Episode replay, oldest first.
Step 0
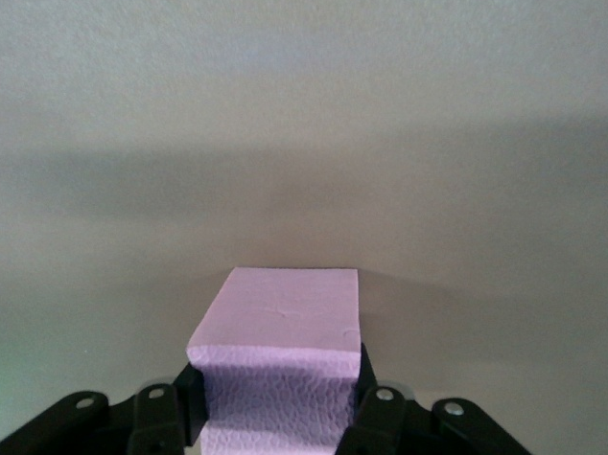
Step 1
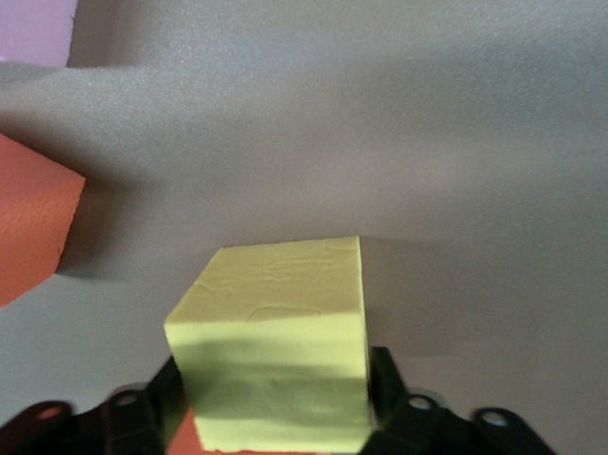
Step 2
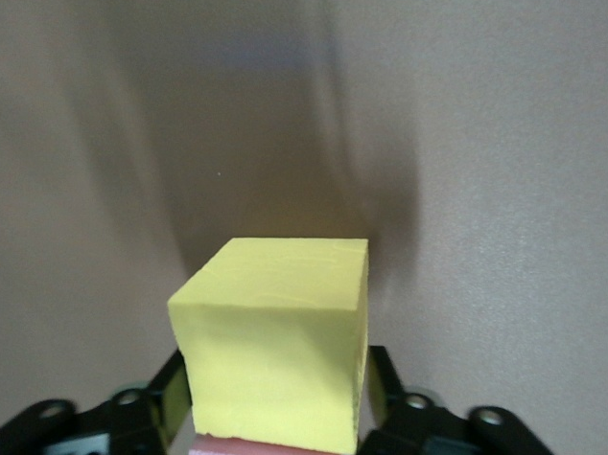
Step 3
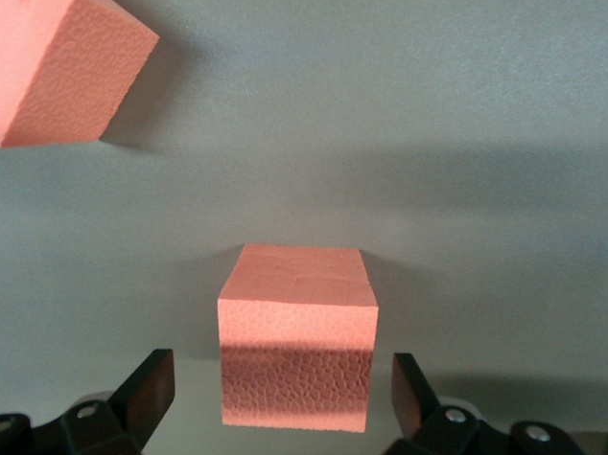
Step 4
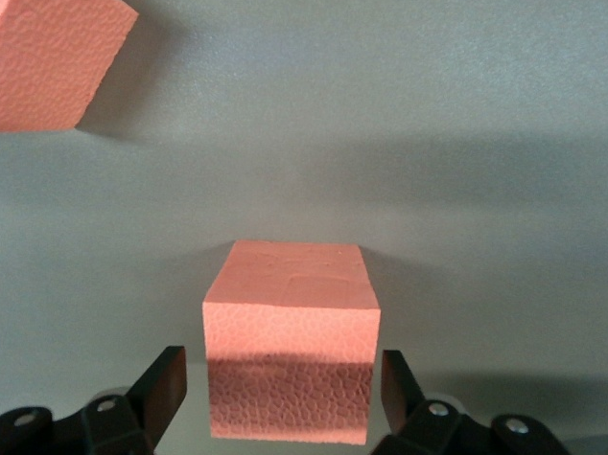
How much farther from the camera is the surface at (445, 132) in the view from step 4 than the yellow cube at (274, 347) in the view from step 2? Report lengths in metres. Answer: 0.044 m.
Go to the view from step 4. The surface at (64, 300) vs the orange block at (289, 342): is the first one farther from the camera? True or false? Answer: True.
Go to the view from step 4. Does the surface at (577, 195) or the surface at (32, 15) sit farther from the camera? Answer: The surface at (577, 195).
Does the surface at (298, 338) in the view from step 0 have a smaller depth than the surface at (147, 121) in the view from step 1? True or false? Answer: True.
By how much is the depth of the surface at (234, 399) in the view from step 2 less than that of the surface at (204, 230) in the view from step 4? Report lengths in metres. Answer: 0.050 m.
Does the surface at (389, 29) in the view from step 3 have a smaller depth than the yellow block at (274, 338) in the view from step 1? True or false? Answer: False.
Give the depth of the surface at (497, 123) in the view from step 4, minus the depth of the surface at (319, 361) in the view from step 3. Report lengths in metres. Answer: 0.021 m.
